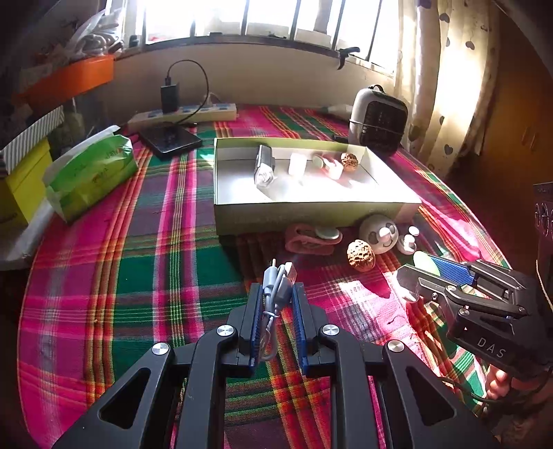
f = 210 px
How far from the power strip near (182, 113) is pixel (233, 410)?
501 millimeters.
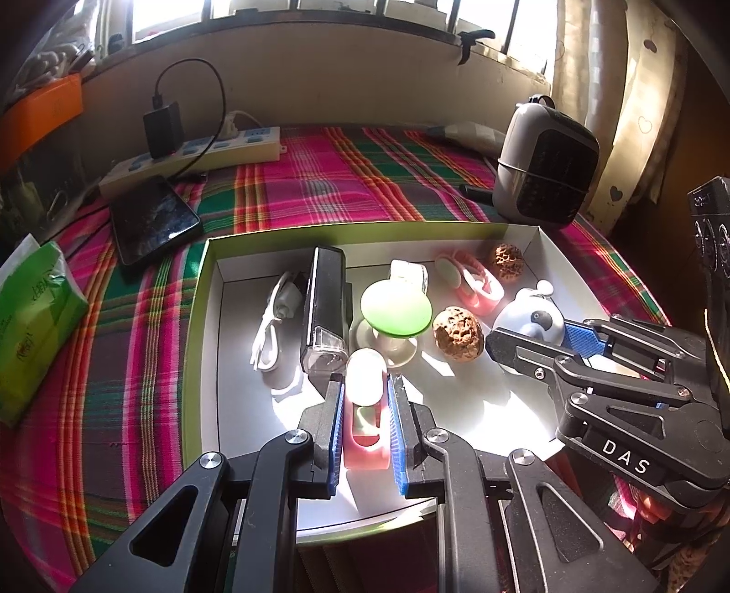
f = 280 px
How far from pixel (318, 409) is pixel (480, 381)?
93 millimeters.
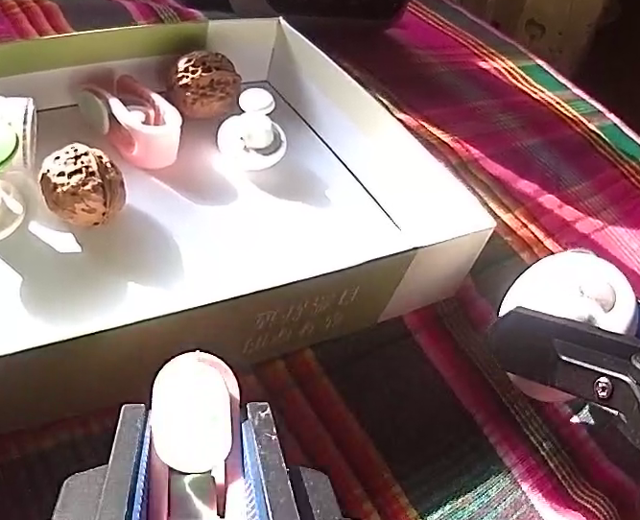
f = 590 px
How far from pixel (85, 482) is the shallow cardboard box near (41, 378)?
42 millimeters.
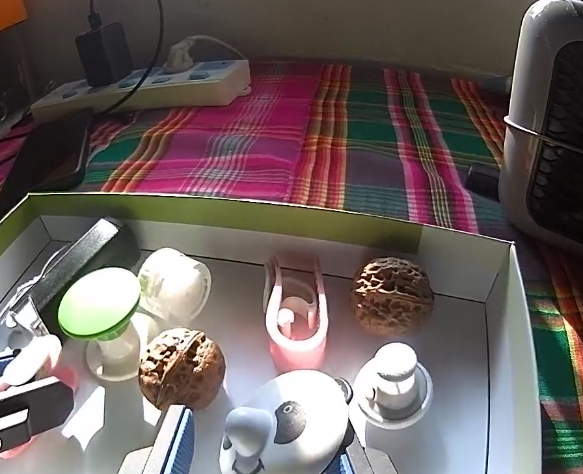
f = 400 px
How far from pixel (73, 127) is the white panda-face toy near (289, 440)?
360 millimeters.
